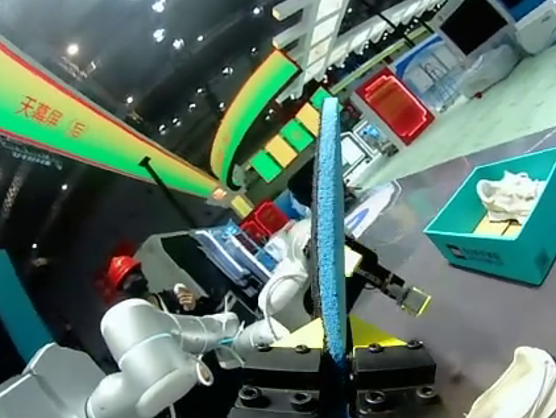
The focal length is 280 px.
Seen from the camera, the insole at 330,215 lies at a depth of 0.10 m.
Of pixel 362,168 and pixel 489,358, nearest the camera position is pixel 489,358.
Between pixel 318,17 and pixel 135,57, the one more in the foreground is pixel 135,57.
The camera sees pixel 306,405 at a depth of 0.07 m.
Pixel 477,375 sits 0.34 m from the camera.
